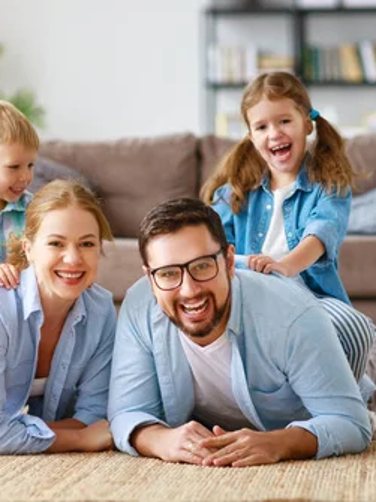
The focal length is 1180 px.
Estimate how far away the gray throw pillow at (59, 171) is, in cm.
446.9
